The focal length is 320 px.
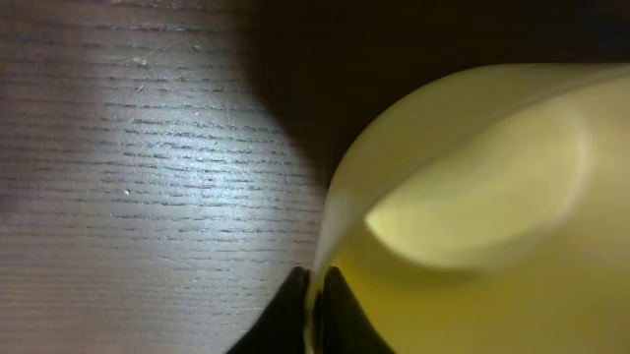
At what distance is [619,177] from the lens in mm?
111

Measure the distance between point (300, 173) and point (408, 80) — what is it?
0.044 meters

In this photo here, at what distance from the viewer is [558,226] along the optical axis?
0.407 feet

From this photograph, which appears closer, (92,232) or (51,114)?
(51,114)

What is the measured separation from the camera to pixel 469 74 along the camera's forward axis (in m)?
0.095

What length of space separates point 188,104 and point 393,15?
62 mm

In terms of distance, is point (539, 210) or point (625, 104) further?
point (539, 210)

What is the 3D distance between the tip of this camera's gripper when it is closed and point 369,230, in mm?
38

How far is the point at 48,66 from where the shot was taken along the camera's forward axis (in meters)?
0.083

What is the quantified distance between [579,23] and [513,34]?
0.062 feet

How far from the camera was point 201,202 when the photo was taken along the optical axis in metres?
0.110

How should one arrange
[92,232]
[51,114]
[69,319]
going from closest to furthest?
[51,114] → [92,232] → [69,319]

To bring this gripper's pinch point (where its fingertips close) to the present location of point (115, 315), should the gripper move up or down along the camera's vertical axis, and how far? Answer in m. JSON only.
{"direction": "down", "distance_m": 0.027}

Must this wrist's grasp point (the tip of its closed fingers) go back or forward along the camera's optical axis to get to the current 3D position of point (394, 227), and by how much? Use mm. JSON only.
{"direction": "forward", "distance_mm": 26}

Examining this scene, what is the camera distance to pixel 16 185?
100mm

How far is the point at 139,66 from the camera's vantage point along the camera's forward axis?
85 mm

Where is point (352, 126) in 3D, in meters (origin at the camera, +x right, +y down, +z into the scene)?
(0.013, -0.015, 0.100)

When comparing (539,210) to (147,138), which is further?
(539,210)

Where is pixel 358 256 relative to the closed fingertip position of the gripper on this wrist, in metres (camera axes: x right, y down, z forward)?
(0.019, -0.003, 0.031)

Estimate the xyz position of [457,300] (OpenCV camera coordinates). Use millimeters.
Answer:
(60, 52, 131)

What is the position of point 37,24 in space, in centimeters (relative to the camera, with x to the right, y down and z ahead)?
(-6.7, -3.7, 7.8)

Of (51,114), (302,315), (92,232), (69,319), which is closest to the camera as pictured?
(302,315)

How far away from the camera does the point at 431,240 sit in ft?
0.411

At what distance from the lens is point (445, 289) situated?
0.433 ft

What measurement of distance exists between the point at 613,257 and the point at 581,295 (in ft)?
0.060

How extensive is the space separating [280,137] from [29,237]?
9.6 cm

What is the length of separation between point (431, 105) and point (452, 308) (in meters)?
0.085
